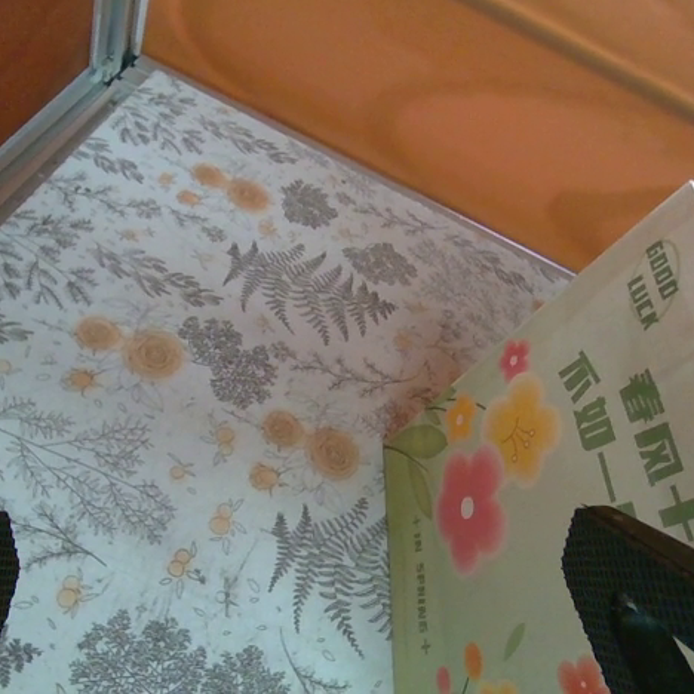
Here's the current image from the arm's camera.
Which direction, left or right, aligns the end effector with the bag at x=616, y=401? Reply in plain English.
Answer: My answer: right.
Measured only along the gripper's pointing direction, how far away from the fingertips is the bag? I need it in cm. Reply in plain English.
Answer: 12.4 centimeters or so.
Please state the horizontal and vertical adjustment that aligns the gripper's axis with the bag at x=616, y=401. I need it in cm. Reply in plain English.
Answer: You'd move 13.1 centimeters to the right and 5.3 centimeters down.
